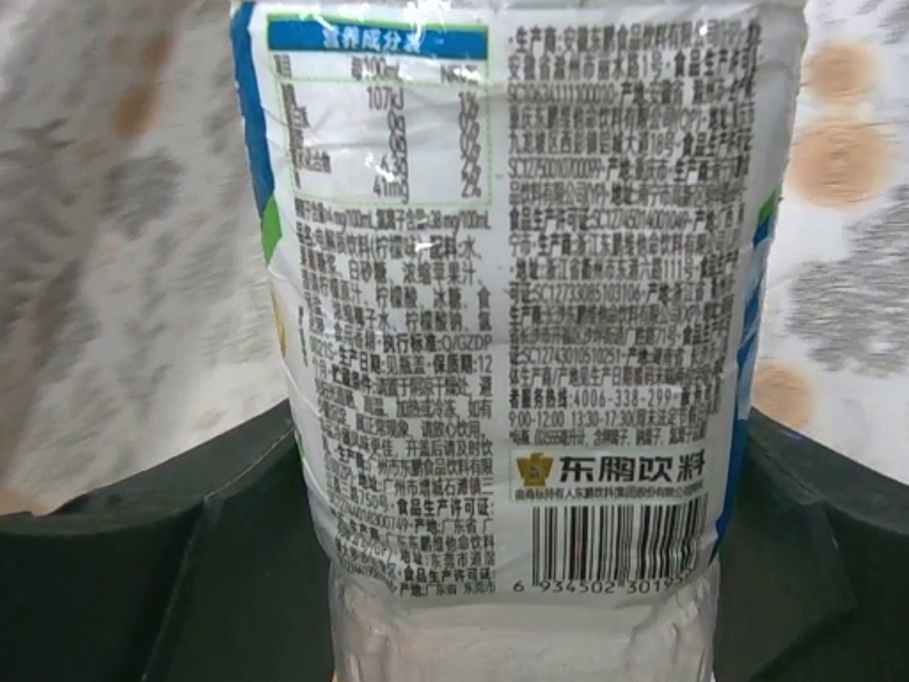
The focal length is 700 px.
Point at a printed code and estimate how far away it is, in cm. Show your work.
Location: (588, 542)
Edge pixels: (532, 548), (701, 536)
Size in the image = √((701 − 532)² + (548 − 536)²) = 169 px
True size ≈ 2.1 cm
Distance = focal length × true size ÷ size in the image = 700 × 2.1 ÷ 169 = 8.7 cm
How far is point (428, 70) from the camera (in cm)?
6.2
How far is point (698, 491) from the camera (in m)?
0.08
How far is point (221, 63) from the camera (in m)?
0.42
